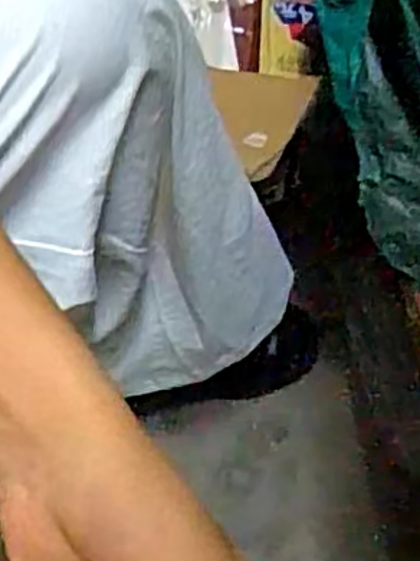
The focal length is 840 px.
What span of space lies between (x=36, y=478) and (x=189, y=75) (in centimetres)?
21.8

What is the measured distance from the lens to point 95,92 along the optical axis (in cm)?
34.0

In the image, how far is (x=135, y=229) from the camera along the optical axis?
17.05 inches

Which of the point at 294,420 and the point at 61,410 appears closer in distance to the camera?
the point at 61,410

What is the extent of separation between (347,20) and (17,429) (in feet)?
1.309

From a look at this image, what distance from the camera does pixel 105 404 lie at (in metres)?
0.252

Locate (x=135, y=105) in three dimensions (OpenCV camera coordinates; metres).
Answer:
(-0.032, -0.076, 0.366)

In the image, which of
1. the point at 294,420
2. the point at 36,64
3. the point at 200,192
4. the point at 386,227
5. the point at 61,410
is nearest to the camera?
the point at 61,410

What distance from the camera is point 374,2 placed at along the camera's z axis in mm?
550

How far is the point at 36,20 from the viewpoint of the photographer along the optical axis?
1.052 feet

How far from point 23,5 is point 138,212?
0.131m

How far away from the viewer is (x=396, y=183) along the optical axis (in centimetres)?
57.4

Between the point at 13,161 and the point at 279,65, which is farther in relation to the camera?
the point at 279,65

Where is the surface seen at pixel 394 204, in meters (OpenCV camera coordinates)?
(0.129, -0.053, 0.582)

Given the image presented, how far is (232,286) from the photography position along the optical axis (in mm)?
554

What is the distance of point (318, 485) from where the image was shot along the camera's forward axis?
0.719 m

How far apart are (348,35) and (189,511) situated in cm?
40.0

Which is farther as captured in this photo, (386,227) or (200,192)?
(386,227)

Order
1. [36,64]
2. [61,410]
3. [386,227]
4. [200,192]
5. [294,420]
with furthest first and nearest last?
[294,420] > [386,227] > [200,192] > [36,64] > [61,410]

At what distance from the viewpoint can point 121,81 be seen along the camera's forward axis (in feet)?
1.131

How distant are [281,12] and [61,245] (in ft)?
1.166

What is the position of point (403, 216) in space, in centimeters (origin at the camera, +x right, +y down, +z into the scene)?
(13.6, -4.5, 58.6)

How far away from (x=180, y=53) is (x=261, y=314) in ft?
0.852
